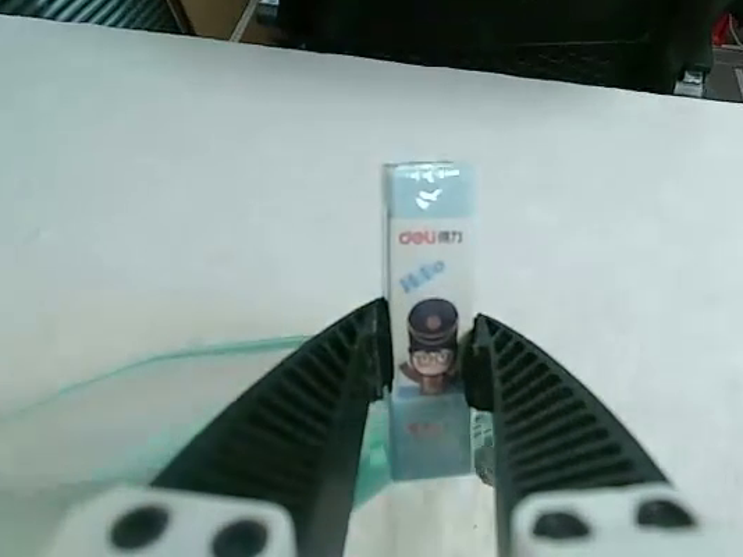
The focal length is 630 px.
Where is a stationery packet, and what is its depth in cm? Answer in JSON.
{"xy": [427, 251], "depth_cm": 13.2}
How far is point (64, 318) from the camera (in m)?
0.327
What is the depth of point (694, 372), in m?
0.318
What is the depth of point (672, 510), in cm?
7.6
